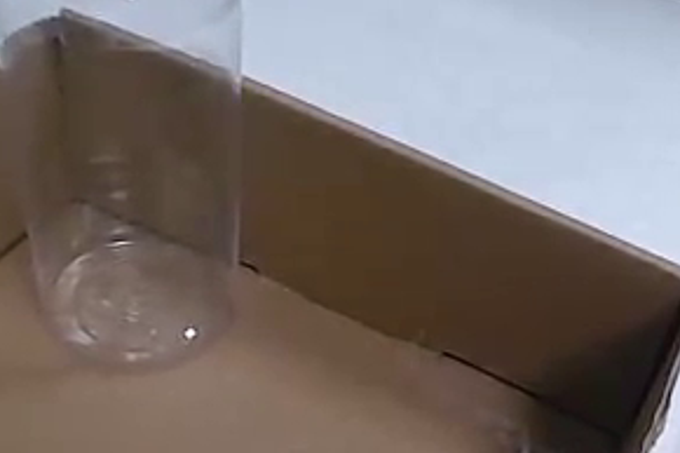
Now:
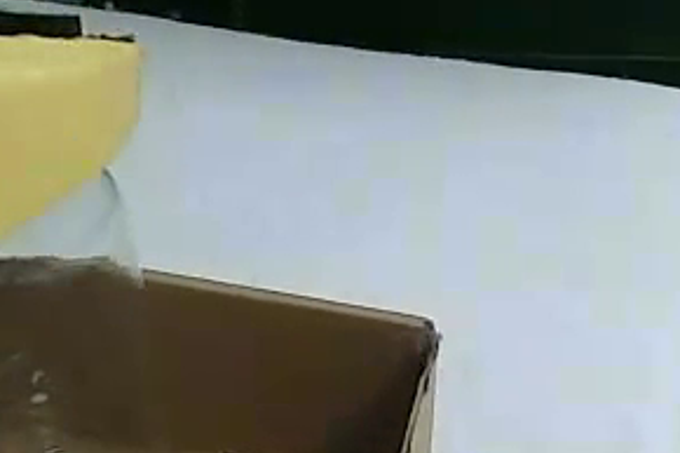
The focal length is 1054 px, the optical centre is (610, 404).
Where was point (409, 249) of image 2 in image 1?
[635, 192]
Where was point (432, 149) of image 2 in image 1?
[669, 93]
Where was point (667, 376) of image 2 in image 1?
out of view
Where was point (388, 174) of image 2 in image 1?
[623, 110]
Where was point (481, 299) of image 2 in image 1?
out of view
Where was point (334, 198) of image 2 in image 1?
[569, 121]
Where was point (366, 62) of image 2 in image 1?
out of view
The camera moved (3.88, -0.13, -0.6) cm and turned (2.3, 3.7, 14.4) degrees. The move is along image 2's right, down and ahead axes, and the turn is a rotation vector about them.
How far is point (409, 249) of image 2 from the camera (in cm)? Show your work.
In image 1: (635, 192)
Lens distortion: small
Without the rotation = (635, 192) rotated by (-2.3, -3.7, -14.4) degrees = (520, 244)
Disparity in x = 520 − 409 = 111 px
Pixels from centre = 520 − 610 = -90 px
Depth = (focal length × move right − pixels from centre × move ahead) ÷ disparity = (1054 × 3.88 − (-90) × (-0.6)) ÷ 111 = (4089.52 − 54) ÷ 111 = 4035.52 ÷ 111 = 36.4 cm
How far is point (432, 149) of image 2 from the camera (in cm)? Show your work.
In image 1: (669, 93)
Lens distortion: small
Without the rotation = (669, 93) rotated by (-2.3, -3.7, -14.4) degrees = (528, 141)
Disparity in x = 528 − 432 = 96 px
Pixels from centre = 528 − 610 = -82 px
Depth = (focal length × move right − pixels from centre × move ahead) ÷ disparity = (1054 × 3.88 − (-82) × (-0.6)) ÷ 96 = (4089.52 − 49.2) ÷ 96 = 4040.32 ÷ 96 = 42.1 cm
